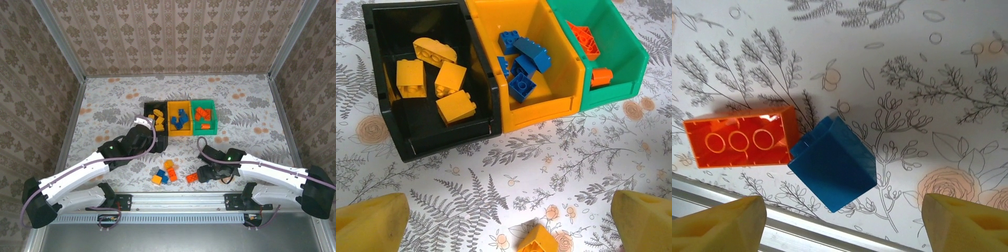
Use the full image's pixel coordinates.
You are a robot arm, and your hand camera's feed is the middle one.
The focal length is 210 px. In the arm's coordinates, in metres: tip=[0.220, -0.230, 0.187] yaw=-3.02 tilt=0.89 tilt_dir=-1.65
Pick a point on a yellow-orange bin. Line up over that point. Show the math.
Yellow-orange bin: pixel (546, 107)
Spot straight below the gripper: (475, 211)
Error right in the picture: about 0.083 m
Error up in the picture: about 0.126 m
Picture right, in the arm's axes = (cos(yaw), sin(yaw)) = (cos(-3.02), sin(-3.02)) = (-0.993, -0.121)
Picture up, in the arm's axes = (-sin(yaw), cos(yaw)) = (0.121, -0.993)
Move = error right * picture right + error up * picture up = 0.083 * (-0.993, -0.121) + 0.126 * (0.121, -0.993) = (-0.067, -0.135) m
Target = tip + move = (0.220, -0.230) + (-0.067, -0.135) = (0.153, -0.365) m
Distance to move = sqrt((-0.067)^2 + (-0.135)^2) = 0.151 m
Lined up to begin with (within 0.02 m)? 0.151 >= 0.02, so no
